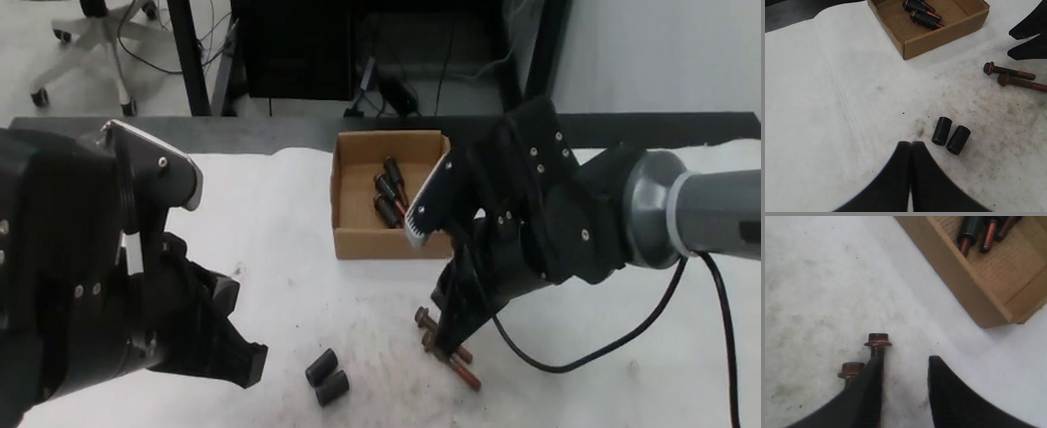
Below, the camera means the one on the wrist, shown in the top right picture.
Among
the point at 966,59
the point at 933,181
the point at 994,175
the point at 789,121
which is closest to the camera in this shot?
the point at 933,181

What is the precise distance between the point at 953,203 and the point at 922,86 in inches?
10.41

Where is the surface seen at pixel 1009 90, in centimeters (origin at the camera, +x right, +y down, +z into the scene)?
(15.0, -0.9, 32.0)

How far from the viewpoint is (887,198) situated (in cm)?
6.6

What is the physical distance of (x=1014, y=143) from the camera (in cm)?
28.2

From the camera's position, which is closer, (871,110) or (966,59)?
(871,110)

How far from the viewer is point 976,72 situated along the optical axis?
1.104 feet

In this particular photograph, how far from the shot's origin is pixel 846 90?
12.66 inches

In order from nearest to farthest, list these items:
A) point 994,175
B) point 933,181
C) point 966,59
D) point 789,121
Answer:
point 933,181 → point 994,175 → point 789,121 → point 966,59

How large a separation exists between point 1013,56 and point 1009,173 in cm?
14.7

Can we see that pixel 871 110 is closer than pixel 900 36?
Yes

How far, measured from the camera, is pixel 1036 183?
25.8 centimetres

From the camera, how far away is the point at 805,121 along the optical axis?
11.72 inches

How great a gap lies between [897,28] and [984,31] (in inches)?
5.91

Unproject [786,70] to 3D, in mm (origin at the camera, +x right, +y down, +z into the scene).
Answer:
(-186, -40, 340)

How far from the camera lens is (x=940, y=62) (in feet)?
1.137

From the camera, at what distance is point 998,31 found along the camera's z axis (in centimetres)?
37.8

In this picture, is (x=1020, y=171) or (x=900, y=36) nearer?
(x=1020, y=171)

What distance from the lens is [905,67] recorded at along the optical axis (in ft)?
1.122

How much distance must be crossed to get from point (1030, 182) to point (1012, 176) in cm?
2.1

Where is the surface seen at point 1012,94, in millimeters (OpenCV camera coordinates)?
(154, -4, 318)

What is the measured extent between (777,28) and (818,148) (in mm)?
242

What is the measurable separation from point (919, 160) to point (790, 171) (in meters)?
0.235
